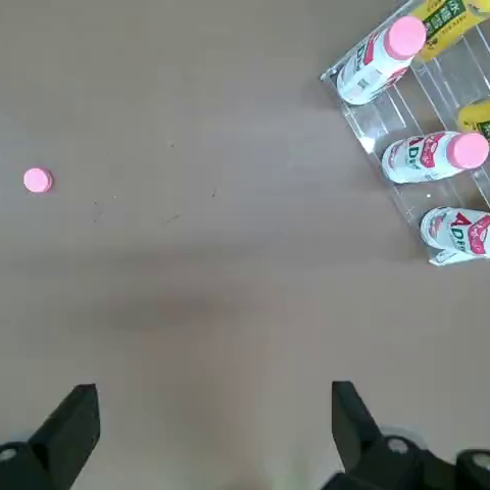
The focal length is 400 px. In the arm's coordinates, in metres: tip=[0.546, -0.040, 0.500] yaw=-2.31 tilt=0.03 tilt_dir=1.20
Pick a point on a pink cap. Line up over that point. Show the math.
Pink cap: at (405, 36)
Going straight down, the gripper lands at: (243, 242)
Offset right in the picture ≈ 0.176 m
Offset up in the picture ≈ 0.242 m
Picture right, in the arm's axes = (cos(yaw), sin(yaw)) = (cos(-2.31), sin(-2.31)) = (-0.674, -0.739)
Picture up, in the arm's axes = (-sin(yaw), cos(yaw)) = (0.739, -0.674)
Move = offset right × picture right + offset up × picture up = 0.176 × (-0.674, -0.739) + 0.242 × (0.739, -0.674) = (0.060, -0.293) m
Target = tip + move = (0.546, -0.040) + (0.060, -0.293) = (0.606, -0.333) m
Length of the move = √(0.060² + (-0.293)²) = 0.299 m
Already lined up (within 0.02 m)? 0.299 ≥ 0.02, so no
